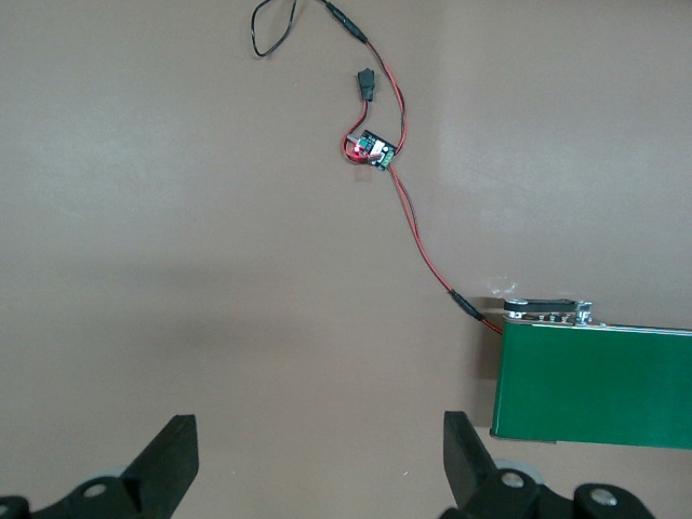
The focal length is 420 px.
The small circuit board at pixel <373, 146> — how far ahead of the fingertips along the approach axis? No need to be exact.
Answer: Roughly 40 cm.
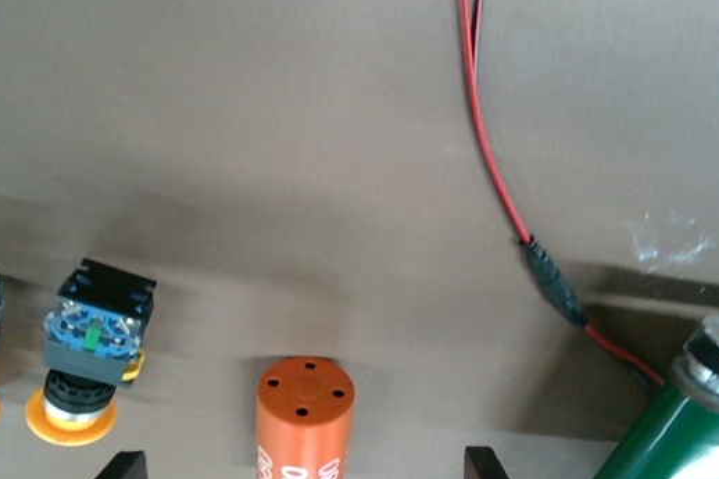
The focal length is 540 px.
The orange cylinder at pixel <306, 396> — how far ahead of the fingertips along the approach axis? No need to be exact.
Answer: Roughly 8 cm.
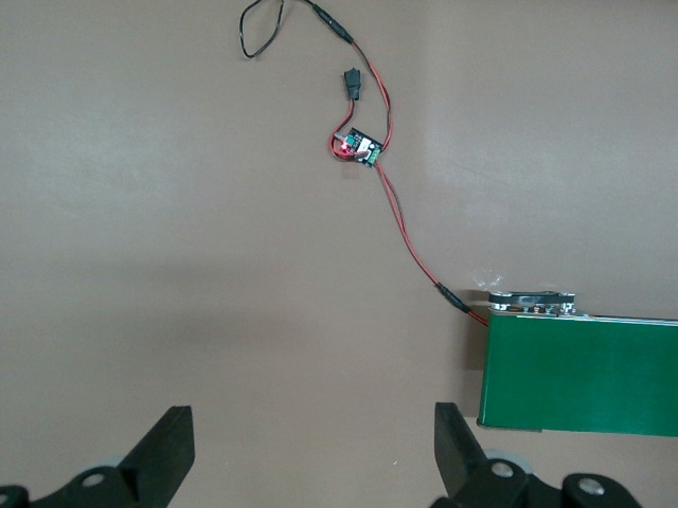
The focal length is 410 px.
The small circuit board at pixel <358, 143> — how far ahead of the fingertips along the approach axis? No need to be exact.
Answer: Roughly 40 cm.
